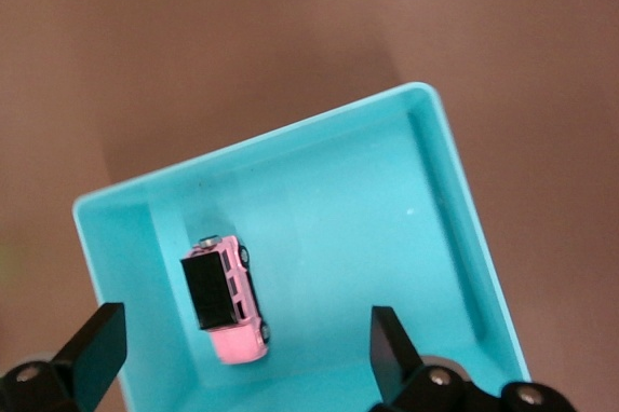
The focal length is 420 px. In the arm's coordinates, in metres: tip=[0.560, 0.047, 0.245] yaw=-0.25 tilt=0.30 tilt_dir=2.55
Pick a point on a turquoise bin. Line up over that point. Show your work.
Turquoise bin: pixel (347, 203)
Going straight down, the gripper lands at: (337, 219)
Error right in the picture: about 0.010 m
Error up in the picture: about 0.015 m
Picture right, in the arm's axes = (cos(yaw), sin(yaw)) = (cos(-0.25), sin(-0.25)) = (0.969, -0.247)
Picture up, in the arm's axes = (-sin(yaw), cos(yaw)) = (0.247, 0.969)
Move = error right * picture right + error up * picture up = 0.010 * (0.969, -0.247) + 0.015 * (0.247, 0.969) = (0.013, 0.012) m
Goal = tip + move = (0.560, 0.047) + (0.013, 0.012) = (0.573, 0.059) m
Length of the move = sqrt(0.013^2 + 0.012^2) = 0.018 m
Lined up already (within 0.02 m)? 0.018 < 0.02, so yes
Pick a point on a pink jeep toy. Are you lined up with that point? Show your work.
Pink jeep toy: pixel (215, 265)
Going straight down, the gripper lands at: (337, 219)
Error right in the picture: about -0.106 m
Error up in the picture: about -0.039 m
Picture right, in the arm's axes = (cos(yaw), sin(yaw)) = (cos(-0.25), sin(-0.25)) = (0.969, -0.247)
Picture up, in the arm's axes = (-sin(yaw), cos(yaw)) = (0.247, 0.969)
Move = error right * picture right + error up * picture up = -0.106 * (0.969, -0.247) + (-0.039) * (0.247, 0.969) = (-0.112, -0.012) m
Goal = tip + move = (0.560, 0.047) + (-0.112, -0.012) = (0.448, 0.035) m
Length of the move = sqrt((-0.112)^2 + (-0.012)^2) = 0.113 m
Lined up (within 0.02 m)? 0.113 >= 0.02, so no
